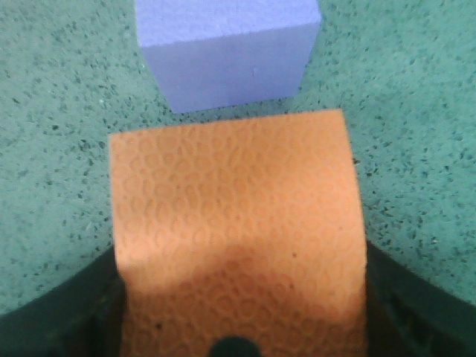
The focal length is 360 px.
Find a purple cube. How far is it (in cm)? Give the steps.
Position in the image: (216, 53)
Edge pixels: (144, 56), (309, 56)
Span in the image = 309 − 144 = 165 px
Physical span ≈ 5.9 cm
Depth = focal length × physical span ÷ span in the image = 360 × 5.9 ÷ 165 = 12.9 cm
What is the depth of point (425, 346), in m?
0.068
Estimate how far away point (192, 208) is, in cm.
8.5
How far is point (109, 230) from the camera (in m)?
0.158
